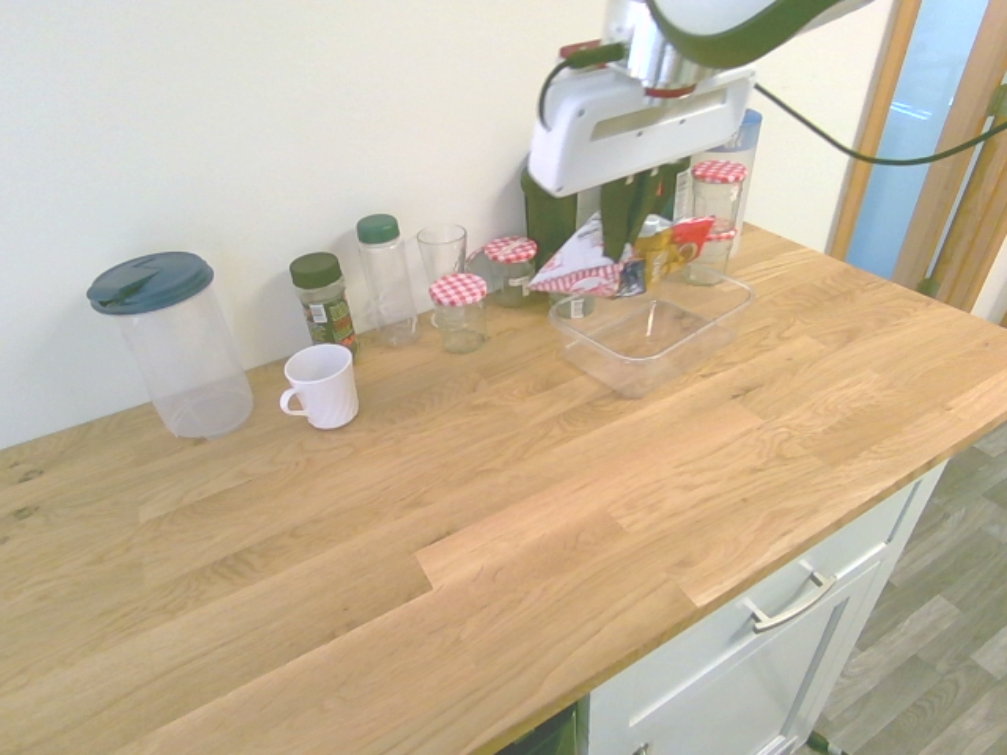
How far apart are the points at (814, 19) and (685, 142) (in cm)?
20.1
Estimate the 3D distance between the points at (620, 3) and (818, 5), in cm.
17.9
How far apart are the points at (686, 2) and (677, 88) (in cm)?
16.2
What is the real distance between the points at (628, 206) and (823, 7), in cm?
26.3
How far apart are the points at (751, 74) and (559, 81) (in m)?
0.177
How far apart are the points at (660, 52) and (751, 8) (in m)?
0.143
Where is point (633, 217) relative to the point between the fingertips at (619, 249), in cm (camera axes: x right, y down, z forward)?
0.6, -2.0, -3.7
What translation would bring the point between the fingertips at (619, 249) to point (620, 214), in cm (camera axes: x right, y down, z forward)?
-0.7, -2.1, -4.6
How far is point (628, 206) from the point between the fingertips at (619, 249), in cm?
5.7
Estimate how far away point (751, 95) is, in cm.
51.2
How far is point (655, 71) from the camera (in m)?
0.431
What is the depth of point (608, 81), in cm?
43.8
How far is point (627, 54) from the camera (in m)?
0.434
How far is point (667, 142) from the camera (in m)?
0.501
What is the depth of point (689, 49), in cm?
32.3
